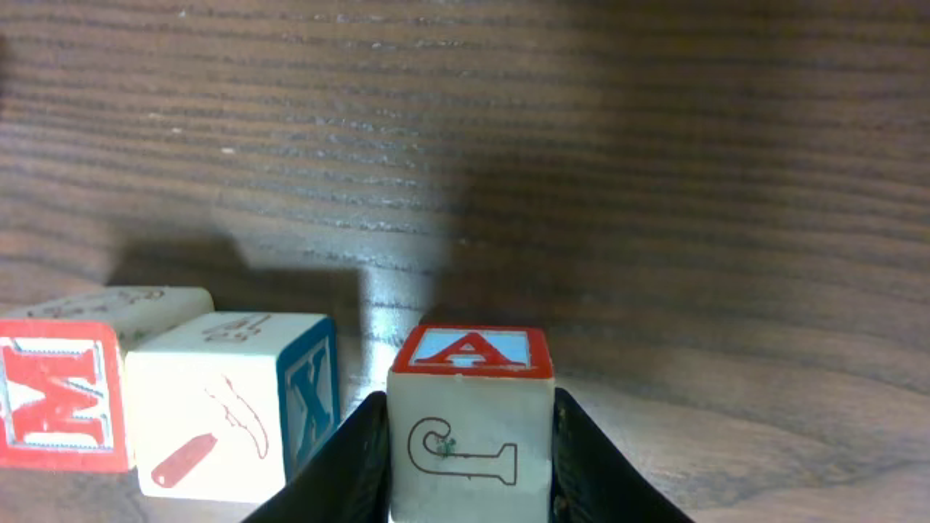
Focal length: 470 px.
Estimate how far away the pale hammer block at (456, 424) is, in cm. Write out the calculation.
Physical span ≈ 2.8 cm
Endpoints: (390, 424), (551, 424)
Apparent span = 551 - 390 = 161 px
Distance = focal length × physical span / apparent span = 470 × 2.8 / 161 = 8.2 cm
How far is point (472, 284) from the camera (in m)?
0.109
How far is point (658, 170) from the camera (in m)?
0.101
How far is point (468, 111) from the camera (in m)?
0.104
